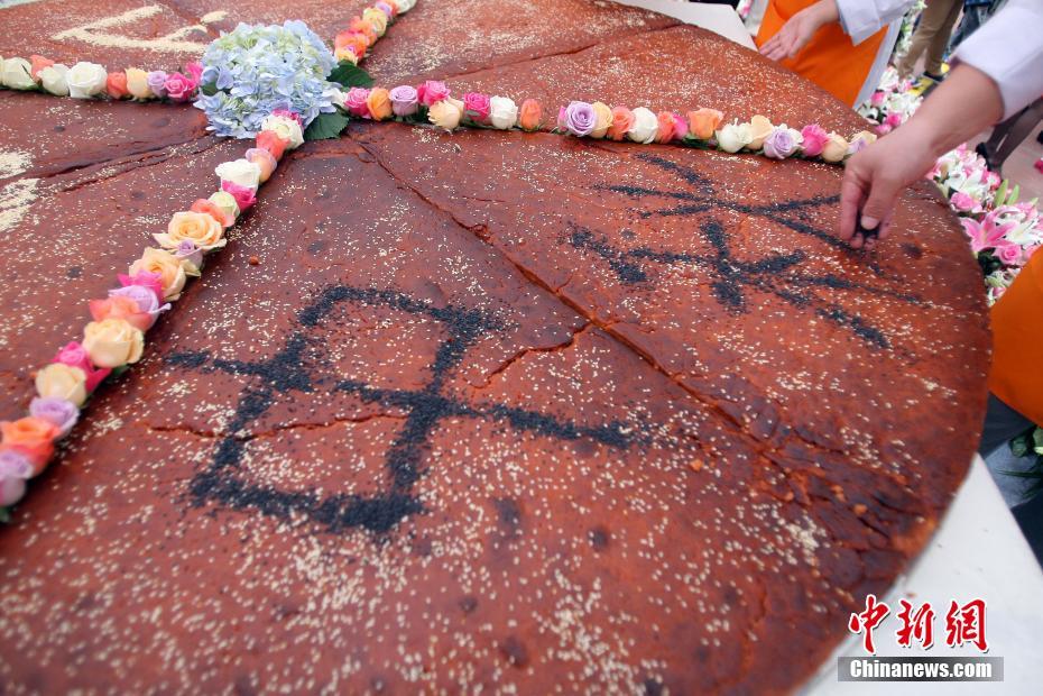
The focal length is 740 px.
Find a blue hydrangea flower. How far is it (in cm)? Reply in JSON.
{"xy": [265, 76], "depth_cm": 104.2}
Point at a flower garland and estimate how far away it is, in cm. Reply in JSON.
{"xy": [598, 120], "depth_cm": 105.2}
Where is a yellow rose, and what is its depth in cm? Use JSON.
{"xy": [193, 231], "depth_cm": 82.0}
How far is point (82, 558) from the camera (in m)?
0.579
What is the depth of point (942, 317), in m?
0.792
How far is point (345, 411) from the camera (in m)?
0.676
